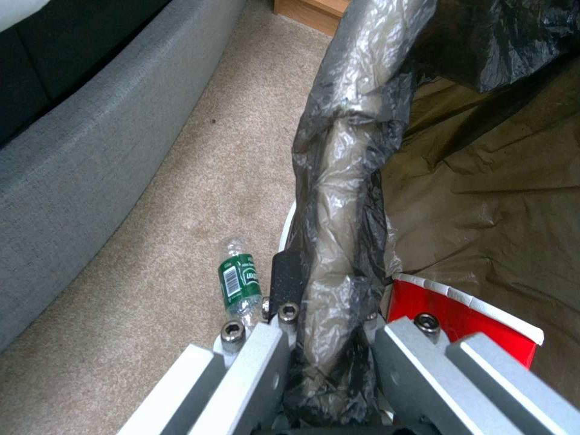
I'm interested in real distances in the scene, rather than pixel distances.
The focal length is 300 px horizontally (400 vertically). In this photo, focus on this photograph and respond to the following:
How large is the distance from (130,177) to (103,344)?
19.3 centimetres

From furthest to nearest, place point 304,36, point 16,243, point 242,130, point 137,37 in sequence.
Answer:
point 304,36 → point 242,130 → point 137,37 → point 16,243

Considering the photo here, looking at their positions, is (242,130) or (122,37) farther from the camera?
(242,130)

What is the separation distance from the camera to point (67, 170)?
0.353 meters

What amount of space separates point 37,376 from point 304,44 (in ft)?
2.632

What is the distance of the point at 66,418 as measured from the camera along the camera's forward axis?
1.199ft

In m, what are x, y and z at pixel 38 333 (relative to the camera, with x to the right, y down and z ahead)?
(-0.343, 0.116, 0.398)

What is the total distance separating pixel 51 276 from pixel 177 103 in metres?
0.297

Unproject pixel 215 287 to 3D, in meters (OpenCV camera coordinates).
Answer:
(-0.122, 0.082, 0.482)

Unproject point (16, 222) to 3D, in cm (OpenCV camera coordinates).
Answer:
(-30.2, 0.1, 32.1)

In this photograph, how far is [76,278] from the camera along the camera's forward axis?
0.437m

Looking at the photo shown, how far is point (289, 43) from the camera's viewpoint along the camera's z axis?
84.0 centimetres

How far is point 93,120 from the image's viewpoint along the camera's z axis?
36.8cm

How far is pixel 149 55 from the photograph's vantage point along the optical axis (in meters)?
0.446

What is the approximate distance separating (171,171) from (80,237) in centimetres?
18.7

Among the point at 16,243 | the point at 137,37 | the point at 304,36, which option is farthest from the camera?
the point at 304,36

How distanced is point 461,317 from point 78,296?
48.6cm

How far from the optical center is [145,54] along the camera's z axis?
442mm

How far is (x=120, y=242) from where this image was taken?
0.477 m

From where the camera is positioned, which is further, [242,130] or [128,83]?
[242,130]

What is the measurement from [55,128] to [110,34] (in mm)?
131

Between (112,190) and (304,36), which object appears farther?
(304,36)

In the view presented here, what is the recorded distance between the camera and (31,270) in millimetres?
362
